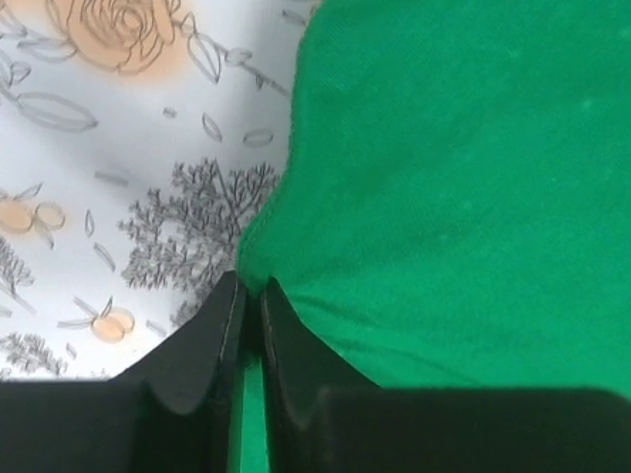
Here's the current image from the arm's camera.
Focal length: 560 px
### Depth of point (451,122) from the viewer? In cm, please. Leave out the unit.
13.8

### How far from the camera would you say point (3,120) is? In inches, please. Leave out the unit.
5.3

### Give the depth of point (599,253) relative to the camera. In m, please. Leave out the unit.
0.162

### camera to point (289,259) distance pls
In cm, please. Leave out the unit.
15.6

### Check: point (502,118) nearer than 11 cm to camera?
No.

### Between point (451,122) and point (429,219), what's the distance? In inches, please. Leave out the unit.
1.0

